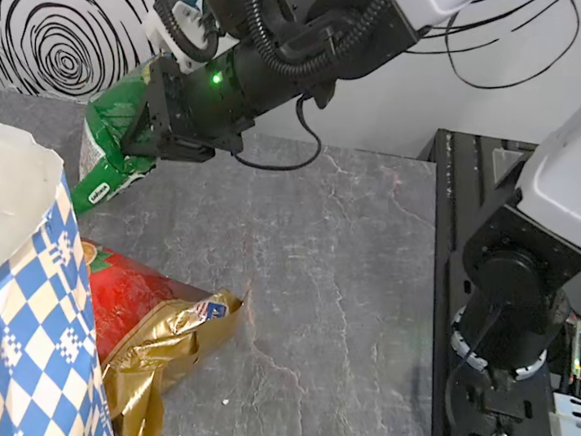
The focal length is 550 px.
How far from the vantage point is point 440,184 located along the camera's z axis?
0.671 metres

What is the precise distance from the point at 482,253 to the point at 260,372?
7.42 inches

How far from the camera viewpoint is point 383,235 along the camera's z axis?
0.601m

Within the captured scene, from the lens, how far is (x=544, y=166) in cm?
39.4

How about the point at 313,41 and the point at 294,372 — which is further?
the point at 294,372

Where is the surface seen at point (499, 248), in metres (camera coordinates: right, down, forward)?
(0.138, 0.022, 0.420)

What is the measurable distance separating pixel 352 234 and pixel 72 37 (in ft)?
1.551

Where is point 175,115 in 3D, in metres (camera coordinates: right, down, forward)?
(-0.100, -0.081, 0.460)

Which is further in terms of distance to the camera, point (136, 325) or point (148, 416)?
point (136, 325)

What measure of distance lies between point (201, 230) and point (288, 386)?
0.629 feet

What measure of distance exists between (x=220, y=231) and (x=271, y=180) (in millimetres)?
102

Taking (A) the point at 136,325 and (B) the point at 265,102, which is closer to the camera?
(A) the point at 136,325

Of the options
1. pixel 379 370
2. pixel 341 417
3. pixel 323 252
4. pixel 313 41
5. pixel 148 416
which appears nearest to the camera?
pixel 148 416

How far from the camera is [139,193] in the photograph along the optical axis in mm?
606

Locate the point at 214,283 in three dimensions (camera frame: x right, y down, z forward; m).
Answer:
(-0.076, 0.060, 0.525)

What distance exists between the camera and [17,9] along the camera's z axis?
0.730 m

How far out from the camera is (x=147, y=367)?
37.5cm

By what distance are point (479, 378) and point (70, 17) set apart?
2.110ft

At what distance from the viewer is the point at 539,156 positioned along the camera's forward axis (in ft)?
1.342

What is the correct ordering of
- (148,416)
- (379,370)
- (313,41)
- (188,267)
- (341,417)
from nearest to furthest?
(148,416), (313,41), (341,417), (379,370), (188,267)

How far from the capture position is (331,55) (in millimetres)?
406

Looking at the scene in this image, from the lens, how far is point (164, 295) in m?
0.463

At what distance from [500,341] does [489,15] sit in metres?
0.354
